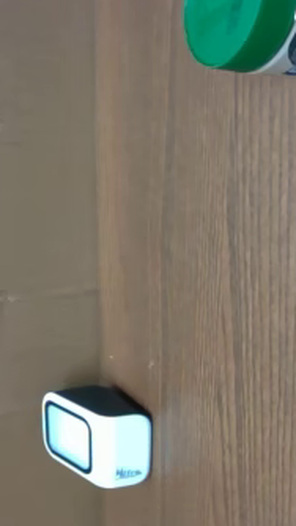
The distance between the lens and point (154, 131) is 504 mm.
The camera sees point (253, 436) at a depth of 404 mm.
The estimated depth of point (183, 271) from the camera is 478 mm.
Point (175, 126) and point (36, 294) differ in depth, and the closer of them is point (175, 126).
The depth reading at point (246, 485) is 413 mm.
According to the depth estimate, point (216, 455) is 450 mm from the camera.
